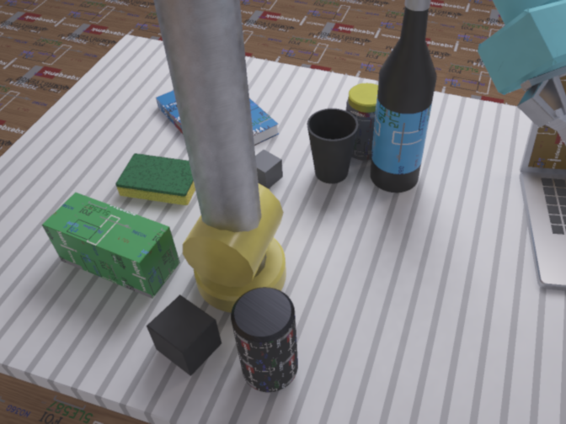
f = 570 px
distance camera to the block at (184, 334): 64.9cm
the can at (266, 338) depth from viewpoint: 56.9cm
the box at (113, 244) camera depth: 71.7cm
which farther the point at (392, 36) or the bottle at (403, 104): The point at (392, 36)
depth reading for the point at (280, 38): 259.0cm
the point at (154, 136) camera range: 97.1cm
